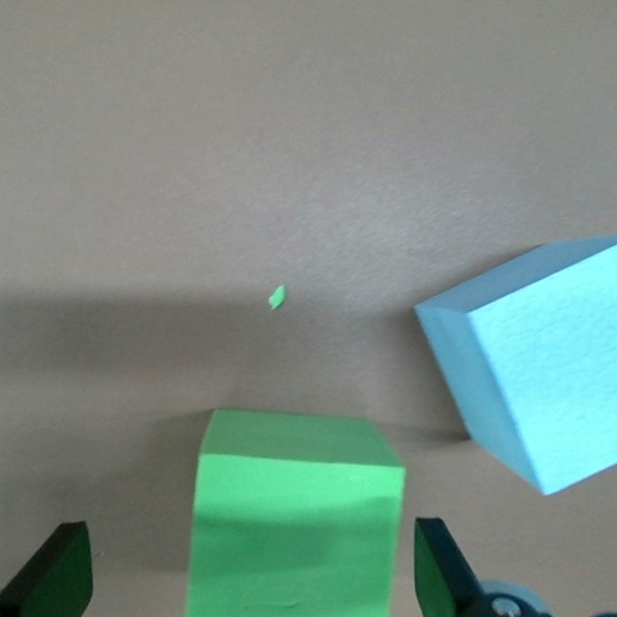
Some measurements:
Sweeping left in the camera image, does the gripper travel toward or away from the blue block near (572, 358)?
Away from.
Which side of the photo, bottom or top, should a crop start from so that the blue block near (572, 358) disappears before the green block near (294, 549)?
Top.
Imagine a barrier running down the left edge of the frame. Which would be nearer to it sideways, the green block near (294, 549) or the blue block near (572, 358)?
The green block.
